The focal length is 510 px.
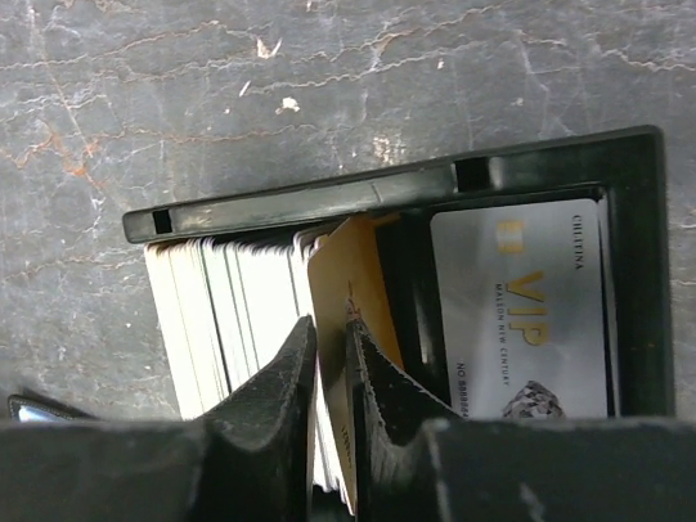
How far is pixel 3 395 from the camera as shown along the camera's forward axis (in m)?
0.346

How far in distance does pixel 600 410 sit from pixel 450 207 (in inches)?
3.58

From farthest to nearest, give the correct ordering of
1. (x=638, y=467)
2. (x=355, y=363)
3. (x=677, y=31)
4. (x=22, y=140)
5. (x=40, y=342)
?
(x=40, y=342) → (x=22, y=140) → (x=677, y=31) → (x=355, y=363) → (x=638, y=467)

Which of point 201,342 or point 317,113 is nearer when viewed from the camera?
point 201,342

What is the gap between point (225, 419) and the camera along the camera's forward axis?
7.7cm

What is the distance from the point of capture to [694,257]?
0.532 ft

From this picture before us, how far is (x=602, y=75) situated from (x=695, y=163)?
4.0cm

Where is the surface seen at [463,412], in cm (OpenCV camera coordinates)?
(4.6, 6.0, 19.9)

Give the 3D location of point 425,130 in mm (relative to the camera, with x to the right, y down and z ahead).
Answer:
(29, -48, 188)

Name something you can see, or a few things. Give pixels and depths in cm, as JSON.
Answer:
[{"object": "grey VIP card", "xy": [520, 306], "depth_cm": 18.1}, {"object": "orange-gold credit card", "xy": [359, 274], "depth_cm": 17.0}, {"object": "card holder", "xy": [378, 190], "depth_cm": 11.7}]

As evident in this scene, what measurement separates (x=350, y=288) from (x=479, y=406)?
0.254 feet

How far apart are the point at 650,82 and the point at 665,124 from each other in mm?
14

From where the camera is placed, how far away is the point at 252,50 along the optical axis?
0.210 meters

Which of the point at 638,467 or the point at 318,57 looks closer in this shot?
the point at 638,467

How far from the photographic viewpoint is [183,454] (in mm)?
32

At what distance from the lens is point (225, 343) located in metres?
0.175

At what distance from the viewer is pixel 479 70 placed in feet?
0.579

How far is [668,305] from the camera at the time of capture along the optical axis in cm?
9.9
